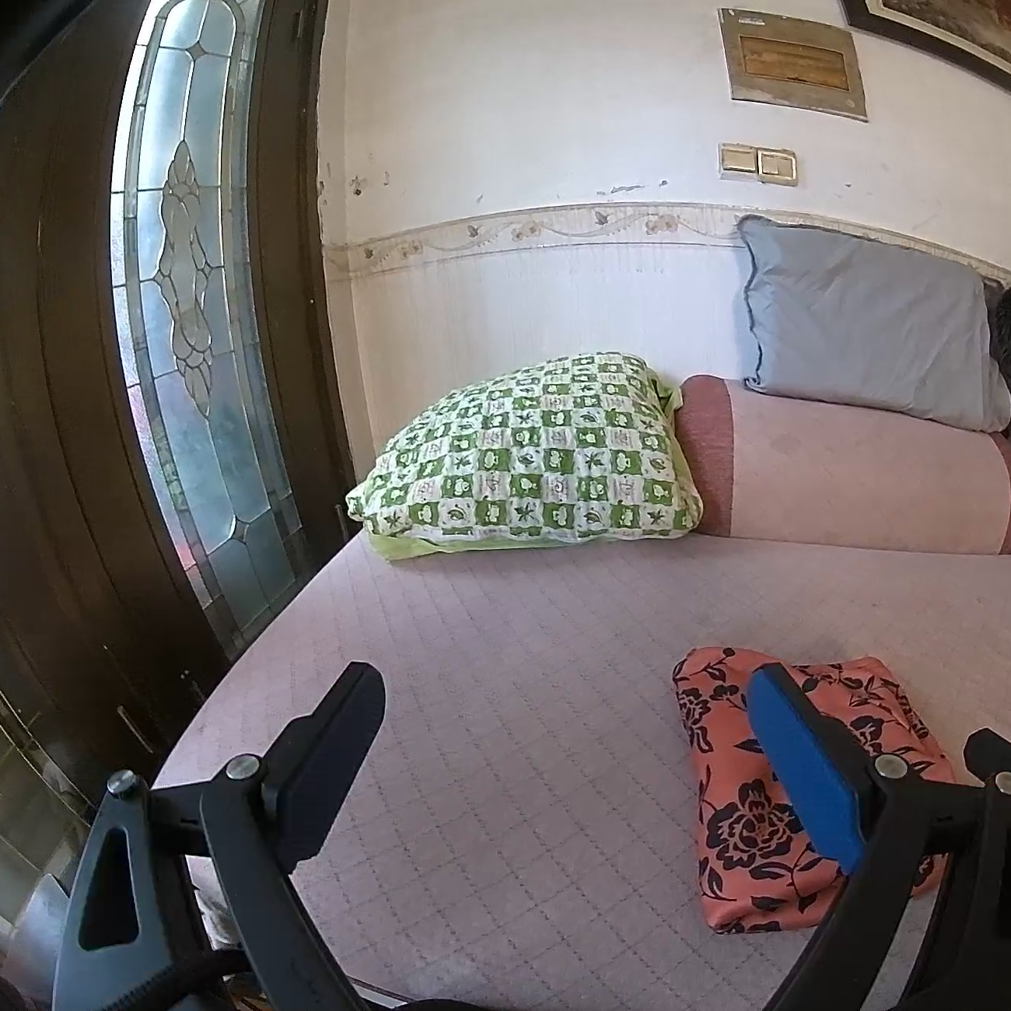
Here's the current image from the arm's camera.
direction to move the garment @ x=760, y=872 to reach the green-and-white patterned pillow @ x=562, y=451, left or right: left
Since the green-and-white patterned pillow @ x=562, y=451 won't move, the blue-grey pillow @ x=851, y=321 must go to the left in the image to meet it.
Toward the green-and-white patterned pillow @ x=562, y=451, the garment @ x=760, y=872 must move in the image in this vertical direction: up.
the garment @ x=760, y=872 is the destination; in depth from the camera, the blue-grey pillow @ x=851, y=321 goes closer
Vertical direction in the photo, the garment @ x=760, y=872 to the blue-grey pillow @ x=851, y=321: up.
